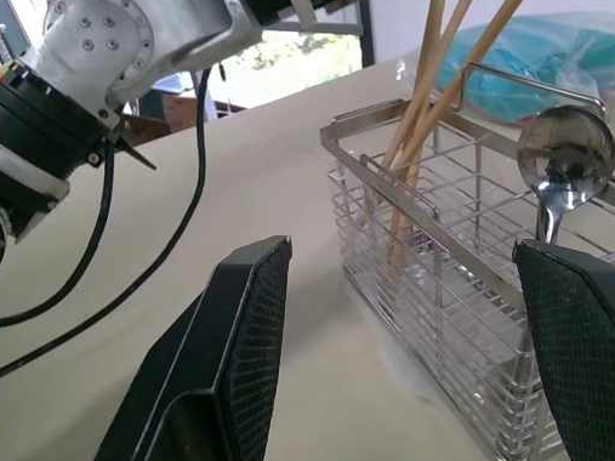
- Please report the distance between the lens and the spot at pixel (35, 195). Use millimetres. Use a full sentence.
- Seen from the camera, the spot at pixel (35, 195) lies at a depth of 261 millimetres.
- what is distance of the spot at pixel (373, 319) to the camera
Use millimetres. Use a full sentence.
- In this image, the depth of the spot at pixel (373, 319) is roughly 369 millimetres.
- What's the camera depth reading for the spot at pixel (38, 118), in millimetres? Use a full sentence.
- The distance from the camera to the spot at pixel (38, 118) comes out to 248 millimetres.
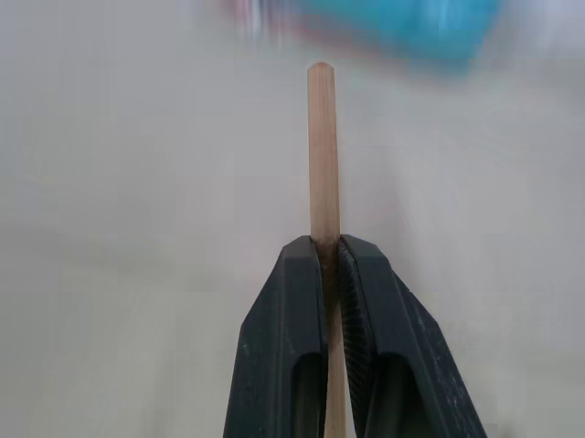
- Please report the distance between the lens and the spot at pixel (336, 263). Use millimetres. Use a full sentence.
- Seen from the camera, the spot at pixel (336, 263) lies at a depth of 93 millimetres.
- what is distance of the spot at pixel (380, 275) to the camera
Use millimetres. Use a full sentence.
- In this image, the depth of the spot at pixel (380, 275) is roughly 72 millimetres.
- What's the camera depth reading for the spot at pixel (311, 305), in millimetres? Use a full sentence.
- The distance from the camera to the spot at pixel (311, 305) comes out to 66 millimetres.
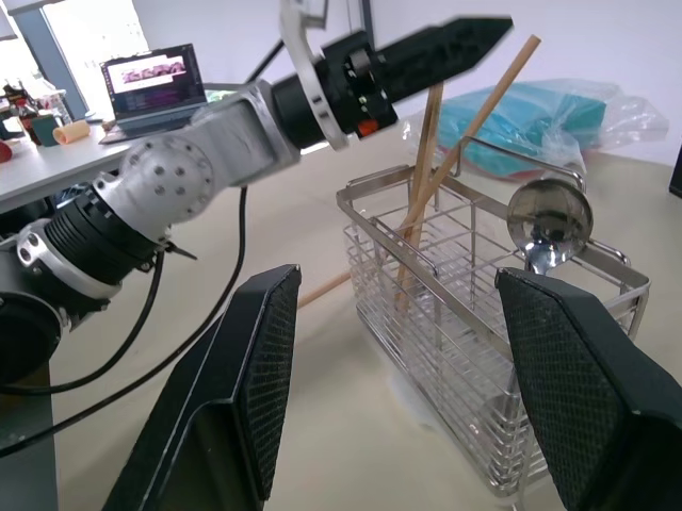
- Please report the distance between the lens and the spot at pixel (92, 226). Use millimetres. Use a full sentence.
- Seen from the camera, the spot at pixel (92, 226) lies at a depth of 251 millimetres.
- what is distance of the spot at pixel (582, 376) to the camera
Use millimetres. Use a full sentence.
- In this image, the depth of the spot at pixel (582, 376) is roughly 65 millimetres.
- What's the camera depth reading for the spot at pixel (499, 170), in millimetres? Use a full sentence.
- The distance from the camera to the spot at pixel (499, 170) comes out to 608 millimetres.
